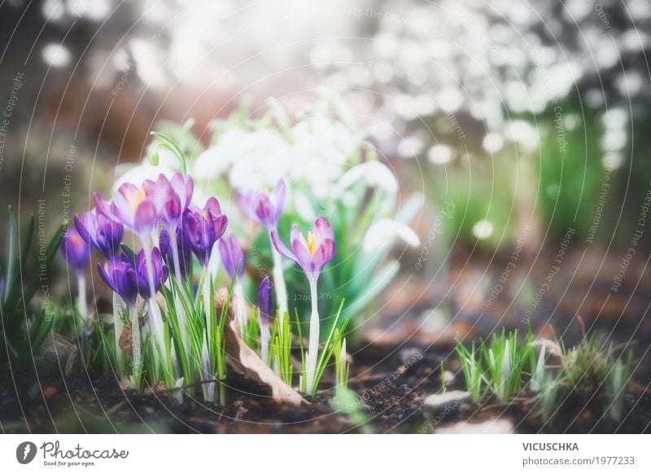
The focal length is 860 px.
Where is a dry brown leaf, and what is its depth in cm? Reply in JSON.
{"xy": [250, 356], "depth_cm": 49.0}
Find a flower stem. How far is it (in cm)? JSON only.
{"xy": [154, 305], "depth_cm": 48.4}
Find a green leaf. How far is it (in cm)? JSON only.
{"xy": [43, 262], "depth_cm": 49.1}
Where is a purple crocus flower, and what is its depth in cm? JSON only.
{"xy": [203, 228], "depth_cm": 48.5}
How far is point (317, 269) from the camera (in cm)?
48.6
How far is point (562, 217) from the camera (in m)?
0.508
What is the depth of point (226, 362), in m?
0.489
